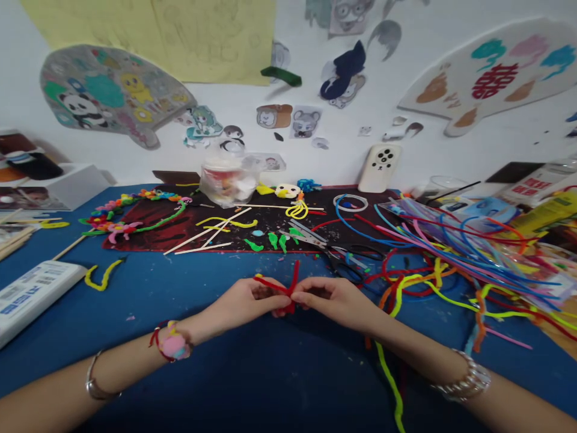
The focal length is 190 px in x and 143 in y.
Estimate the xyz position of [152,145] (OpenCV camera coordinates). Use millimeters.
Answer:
(-359, -248, 470)

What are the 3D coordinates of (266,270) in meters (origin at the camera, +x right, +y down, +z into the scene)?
(-0.041, 0.130, 0.334)

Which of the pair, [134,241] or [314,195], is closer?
[134,241]

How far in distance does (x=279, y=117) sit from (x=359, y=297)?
499 mm

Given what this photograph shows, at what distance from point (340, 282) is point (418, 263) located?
0.777ft

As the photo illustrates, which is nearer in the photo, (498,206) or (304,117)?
(304,117)

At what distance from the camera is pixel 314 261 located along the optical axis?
0.36 metres

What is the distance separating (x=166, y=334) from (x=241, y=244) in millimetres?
213

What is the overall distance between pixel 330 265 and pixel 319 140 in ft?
1.35

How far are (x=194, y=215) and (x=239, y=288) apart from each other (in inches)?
10.73

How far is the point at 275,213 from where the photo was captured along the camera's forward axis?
0.47 meters

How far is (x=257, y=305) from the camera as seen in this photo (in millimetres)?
218

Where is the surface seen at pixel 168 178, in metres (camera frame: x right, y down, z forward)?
(-0.366, -0.153, 0.544)

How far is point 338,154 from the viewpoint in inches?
22.00

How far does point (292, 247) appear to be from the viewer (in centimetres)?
38.5

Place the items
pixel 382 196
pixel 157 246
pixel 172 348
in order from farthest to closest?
pixel 382 196 > pixel 157 246 > pixel 172 348

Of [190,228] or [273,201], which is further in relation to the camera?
[273,201]

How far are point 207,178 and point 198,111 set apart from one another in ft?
0.69

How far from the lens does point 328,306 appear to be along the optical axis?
0.743 ft

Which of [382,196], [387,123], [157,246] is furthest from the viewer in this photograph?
[382,196]

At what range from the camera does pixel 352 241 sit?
16.41 inches

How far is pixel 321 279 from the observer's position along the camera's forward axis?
25.8 centimetres

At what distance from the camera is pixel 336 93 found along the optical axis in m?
0.43
